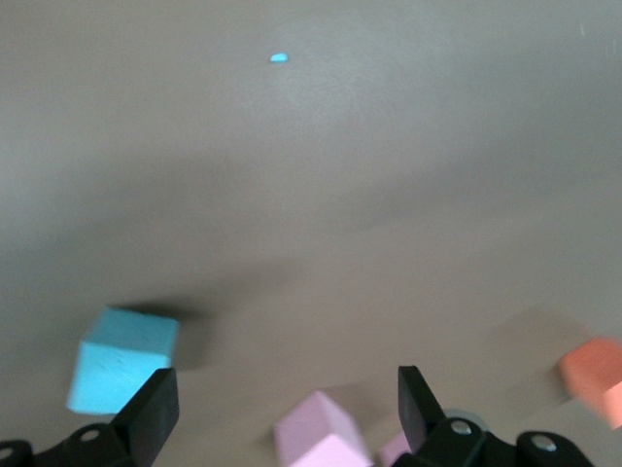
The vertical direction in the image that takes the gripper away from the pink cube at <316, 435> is up.
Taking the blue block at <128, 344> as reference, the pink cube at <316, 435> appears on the right side in the photo.
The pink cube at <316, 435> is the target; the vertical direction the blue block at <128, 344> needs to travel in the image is down.
